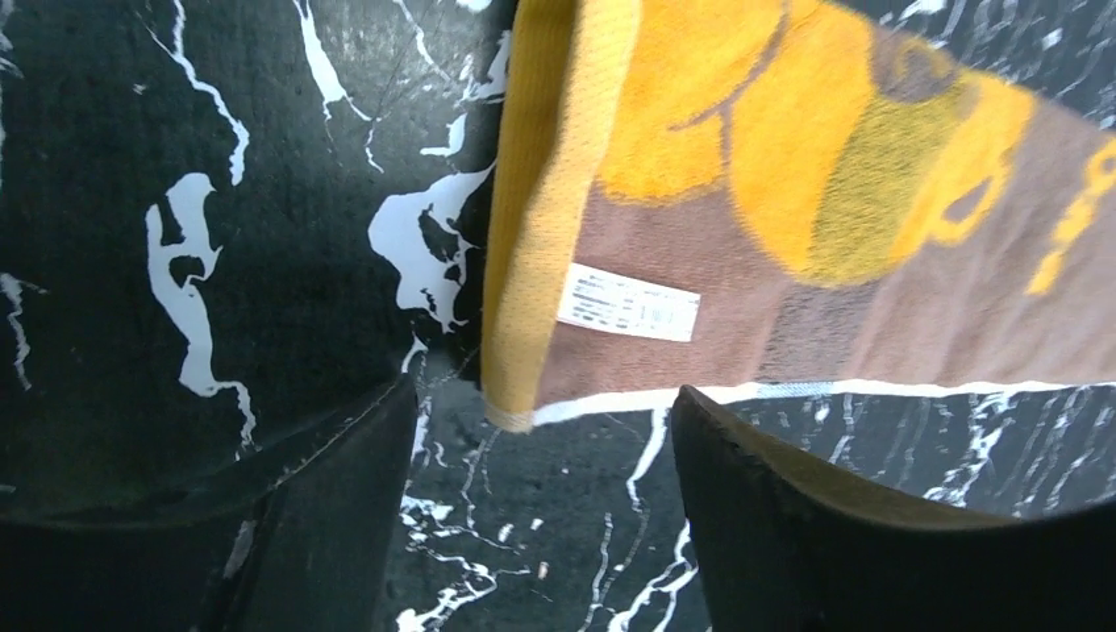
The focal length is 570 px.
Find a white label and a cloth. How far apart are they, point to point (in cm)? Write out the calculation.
White label: pixel (613, 303), depth ≈ 16.1 cm
Cloth: pixel (765, 161), depth ≈ 17.1 cm
Difference across the image ≈ 6.4 cm
Depth difference = 17.1 - 16.1 = 1.0 cm
Straight-line distance = √(difference across the image² + depth difference²) = √(6.4² + 1.0²) = 6.5 cm
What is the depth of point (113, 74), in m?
0.11
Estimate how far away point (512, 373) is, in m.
0.14
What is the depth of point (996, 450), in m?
0.35
